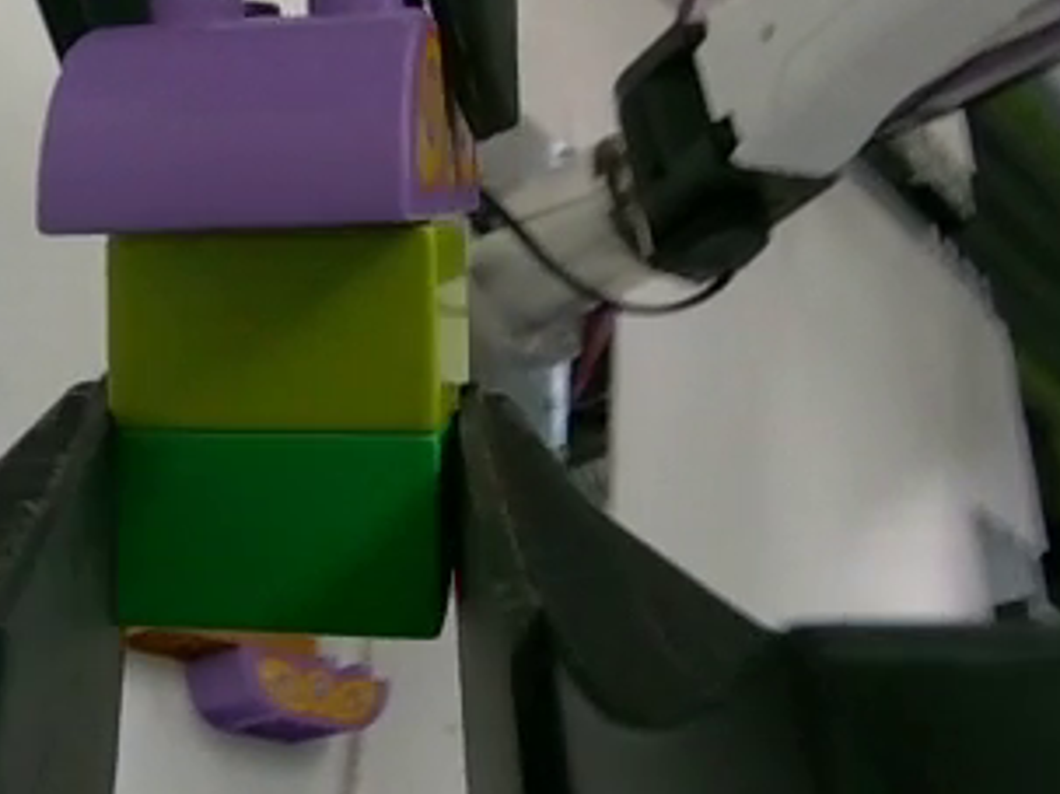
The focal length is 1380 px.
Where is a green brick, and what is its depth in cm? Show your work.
Location: (246, 529)
Edge pixels: (279, 630), (283, 434)
Span in the image = √((283 − 279)² + (630 − 434)²) = 196 px
Actual span ≈ 1.8 cm
Distance from the camera = focal length × actual span / span in the image = 1380 × 1.8 / 196 = 12.7 cm
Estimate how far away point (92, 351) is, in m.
0.465
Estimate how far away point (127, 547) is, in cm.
12.5
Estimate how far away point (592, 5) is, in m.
0.811
